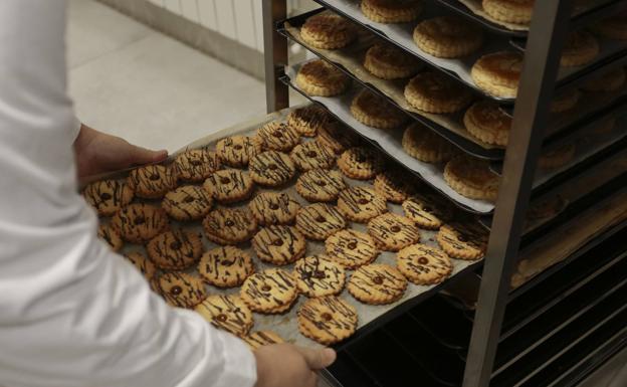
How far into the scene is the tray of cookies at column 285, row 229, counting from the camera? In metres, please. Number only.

1.50

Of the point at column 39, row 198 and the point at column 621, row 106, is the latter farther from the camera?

yes

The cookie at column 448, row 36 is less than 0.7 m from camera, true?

no

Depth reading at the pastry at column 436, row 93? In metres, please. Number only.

1.47

